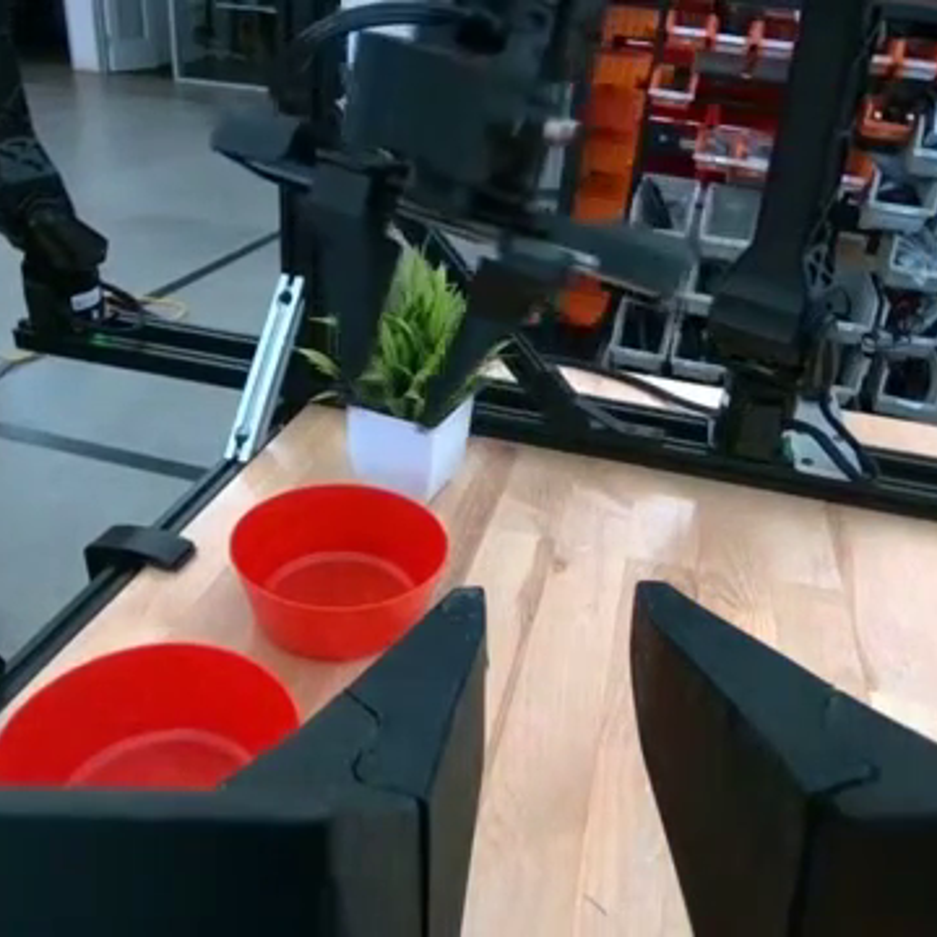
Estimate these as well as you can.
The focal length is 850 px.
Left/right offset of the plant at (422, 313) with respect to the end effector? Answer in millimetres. 41 mm left
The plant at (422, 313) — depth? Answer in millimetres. around 523 mm
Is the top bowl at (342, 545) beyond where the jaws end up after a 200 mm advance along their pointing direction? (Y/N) Y
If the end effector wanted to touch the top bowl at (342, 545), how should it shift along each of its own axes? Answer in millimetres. 90 mm left, 169 mm down, 375 mm forward
